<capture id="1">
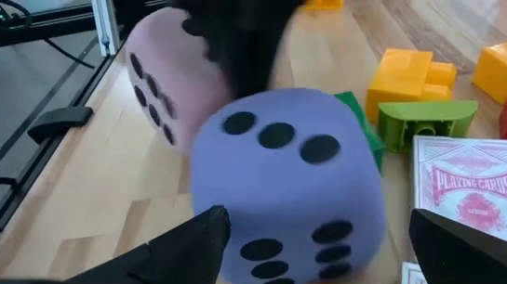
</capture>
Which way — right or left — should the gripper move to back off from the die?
right

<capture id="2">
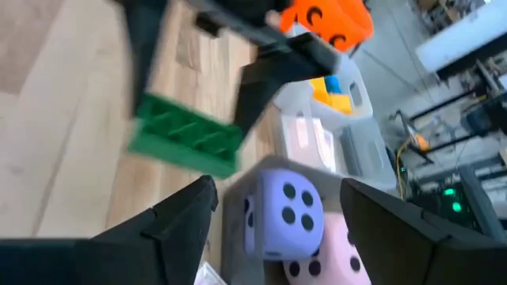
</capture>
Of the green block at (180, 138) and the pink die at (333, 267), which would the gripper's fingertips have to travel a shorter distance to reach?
green block

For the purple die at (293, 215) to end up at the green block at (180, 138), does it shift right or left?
left

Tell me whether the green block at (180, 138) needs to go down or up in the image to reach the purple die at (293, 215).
down

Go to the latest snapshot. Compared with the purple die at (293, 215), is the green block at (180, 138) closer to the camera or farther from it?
closer

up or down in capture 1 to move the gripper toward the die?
up

